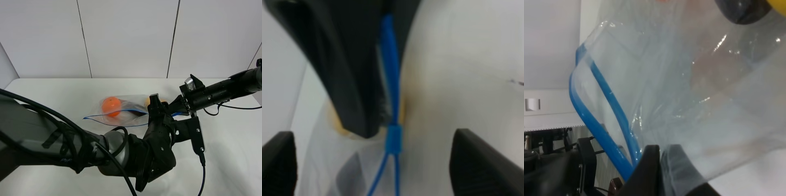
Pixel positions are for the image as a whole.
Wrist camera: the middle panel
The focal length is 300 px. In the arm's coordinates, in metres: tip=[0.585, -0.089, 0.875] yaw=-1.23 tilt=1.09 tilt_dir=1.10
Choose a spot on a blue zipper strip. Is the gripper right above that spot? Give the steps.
Blue zipper strip: pixel (390, 65)
Going straight down, the gripper lands at: (382, 152)
Gap right in the picture ~ 0.012 m
Gap up in the picture ~ 0.033 m
Picture right, in the arm's axes = (cos(yaw), sin(yaw)) = (cos(-1.23), sin(-1.23)) = (0.334, -0.942)
Picture up, in the arm's axes = (-sin(yaw), cos(yaw)) = (0.942, 0.334)
Move = gap right * picture right + gap up * picture up = 0.012 * (0.334, -0.942) + 0.033 * (0.942, 0.334) = (0.035, 0.000) m
Target = tip + move = (0.585, -0.089) + (0.035, 0.000) = (0.620, -0.089) m
Length of the move = sqrt(0.035**2 + 0.000**2) = 0.035 m
Lined up (within 0.02 m)? 0.035 >= 0.02, so no
